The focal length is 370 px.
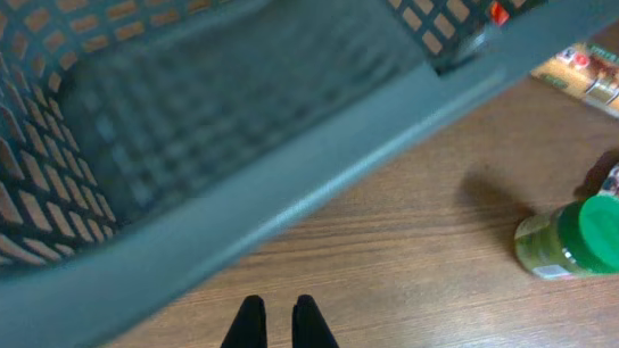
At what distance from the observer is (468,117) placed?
1.459 feet

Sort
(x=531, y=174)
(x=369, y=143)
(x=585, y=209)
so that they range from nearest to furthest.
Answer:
(x=369, y=143) → (x=585, y=209) → (x=531, y=174)

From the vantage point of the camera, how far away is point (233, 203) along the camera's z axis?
0.077 meters

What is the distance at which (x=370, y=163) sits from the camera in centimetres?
8.8

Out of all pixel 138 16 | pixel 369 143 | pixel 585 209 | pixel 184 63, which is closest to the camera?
pixel 369 143

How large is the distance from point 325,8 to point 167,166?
254 millimetres

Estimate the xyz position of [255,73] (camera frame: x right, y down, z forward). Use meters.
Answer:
(-0.056, -0.103, 0.382)

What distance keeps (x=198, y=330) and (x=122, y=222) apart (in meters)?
0.113

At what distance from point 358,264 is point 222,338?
0.142m

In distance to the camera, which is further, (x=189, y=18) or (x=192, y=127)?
(x=189, y=18)

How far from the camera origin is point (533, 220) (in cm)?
37.7

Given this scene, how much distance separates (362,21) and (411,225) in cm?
23.8

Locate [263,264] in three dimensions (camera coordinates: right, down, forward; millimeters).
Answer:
(-43, 85, 342)

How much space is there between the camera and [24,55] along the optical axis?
279 millimetres

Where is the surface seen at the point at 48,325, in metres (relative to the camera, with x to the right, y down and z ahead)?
(-0.047, 0.028, 0.064)

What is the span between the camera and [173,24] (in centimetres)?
37.2

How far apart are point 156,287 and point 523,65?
4.40 inches

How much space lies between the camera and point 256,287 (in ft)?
1.092

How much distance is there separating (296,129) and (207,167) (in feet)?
0.308

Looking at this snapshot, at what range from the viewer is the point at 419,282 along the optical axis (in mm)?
360

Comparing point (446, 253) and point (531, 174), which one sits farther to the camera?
point (531, 174)

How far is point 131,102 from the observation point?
34.6 centimetres
